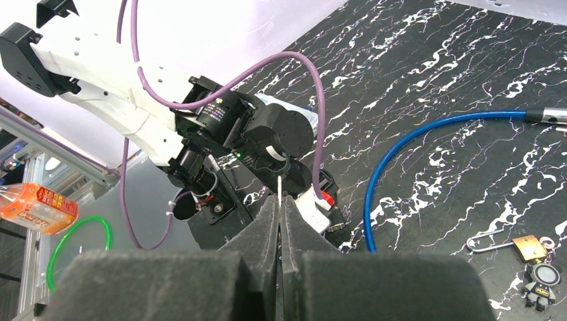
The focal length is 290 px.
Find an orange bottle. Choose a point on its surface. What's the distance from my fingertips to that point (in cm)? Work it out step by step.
Where the fingertips would meet: pixel (268, 197), depth ≈ 14.9 cm
Orange bottle: pixel (37, 204), depth ≈ 70.7 cm
Ahead = object depth − fingertip depth = 70.7 − 14.9 = 55.8 cm
Right of the fingertips ≈ -60.1 cm
Down from the fingertips ≈ 8.3 cm
Distance = √(ahead² + right² + down²) = √(55.8² + (-60.1)² + 8.3²) = 82.4 cm
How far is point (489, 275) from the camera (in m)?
0.38
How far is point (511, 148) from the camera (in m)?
0.46
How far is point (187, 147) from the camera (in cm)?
55.1
